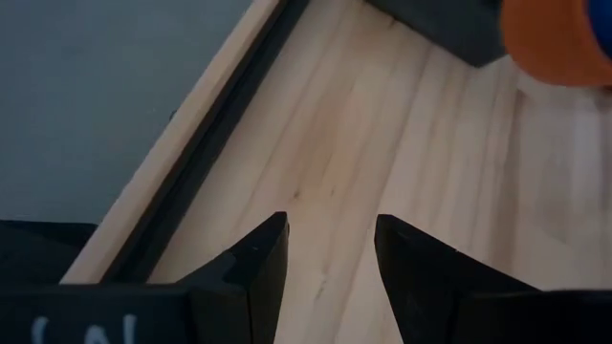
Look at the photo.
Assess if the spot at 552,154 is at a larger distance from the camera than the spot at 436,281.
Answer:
Yes
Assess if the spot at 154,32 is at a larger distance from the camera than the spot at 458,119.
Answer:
Yes
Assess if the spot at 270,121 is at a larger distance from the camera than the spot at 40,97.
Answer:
No
